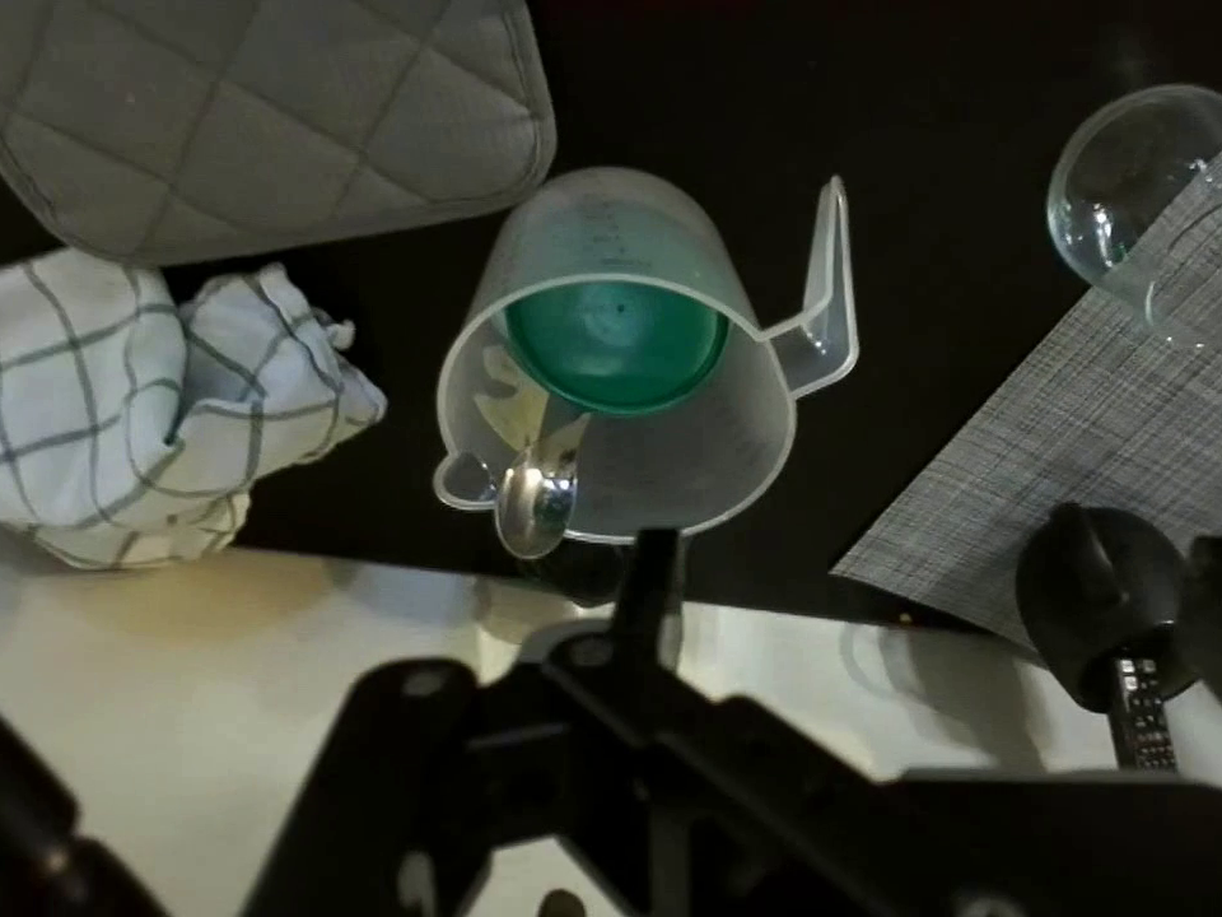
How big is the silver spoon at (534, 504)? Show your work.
Physical span: about 5.2 cm
Opposite edges: (525, 560), (547, 436)
Apparent span = sqrt((547 - 525)^2 + (560 - 436)^2) = 126 px
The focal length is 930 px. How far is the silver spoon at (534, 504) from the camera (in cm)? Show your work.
Depth = focal length * physical span / apparent span = 930 * 5.2 / 126 = 38.4 cm
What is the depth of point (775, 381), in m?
0.36
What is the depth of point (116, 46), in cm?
33.0
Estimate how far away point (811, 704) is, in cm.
60.2
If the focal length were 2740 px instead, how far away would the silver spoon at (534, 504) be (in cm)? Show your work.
Depth = focal length * physical span / apparent span = 2740 * 5.2 / 126 = 113.1 cm
